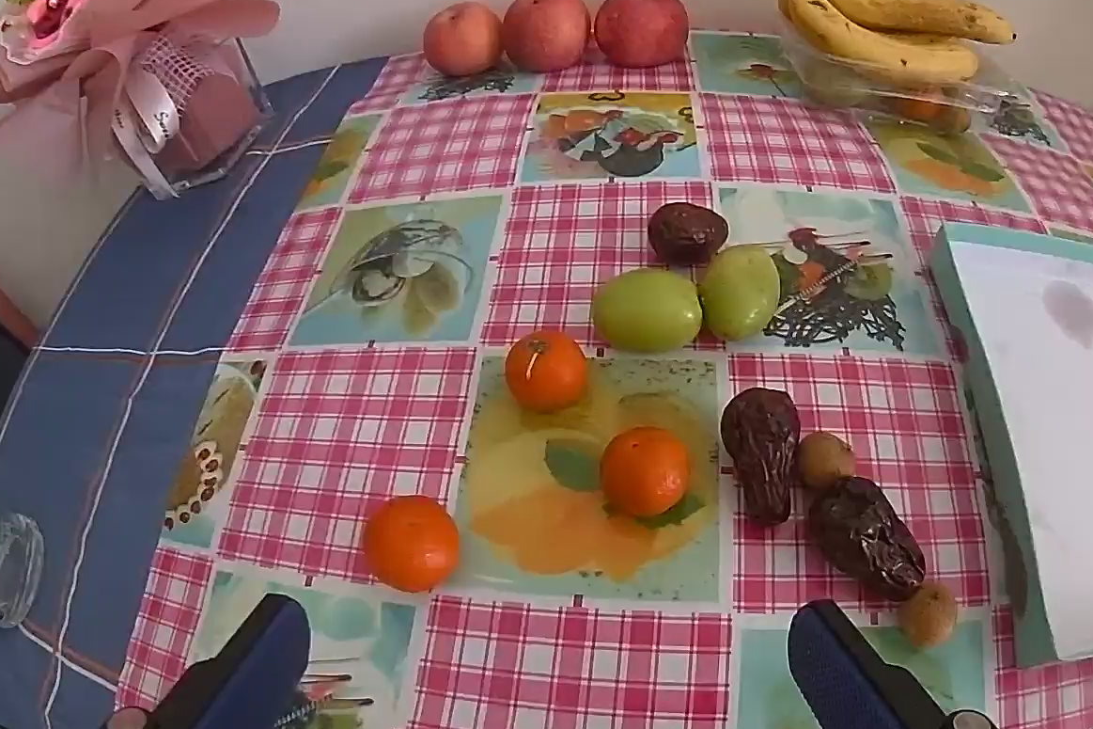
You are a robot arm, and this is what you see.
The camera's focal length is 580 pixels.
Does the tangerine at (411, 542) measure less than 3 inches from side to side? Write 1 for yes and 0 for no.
1
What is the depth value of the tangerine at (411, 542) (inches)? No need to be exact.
approx. 9 inches
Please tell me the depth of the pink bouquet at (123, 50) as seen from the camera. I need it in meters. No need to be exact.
approx. 0.24 meters
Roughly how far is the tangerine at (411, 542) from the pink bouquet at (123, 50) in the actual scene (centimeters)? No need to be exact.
approx. 37 centimeters
